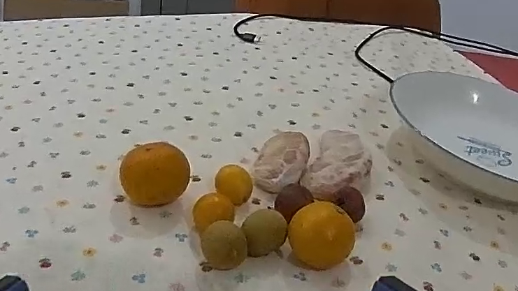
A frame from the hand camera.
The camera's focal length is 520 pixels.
Input: Would a gripper moving from the big orange at 156,172 to the smaller brownish-green fruit at 264,228 need to go leftward in the frame?
Output: no
Input: If a person has spotted the big orange at 156,172, is looking rightward in the picture the right advice for finding the dark brown fruit at 296,190?
Output: yes
Input: With y measured upward from the image's bottom edge, is the y of the smaller brownish-green fruit at 264,228 less than the y of the big orange at 156,172?
Output: yes
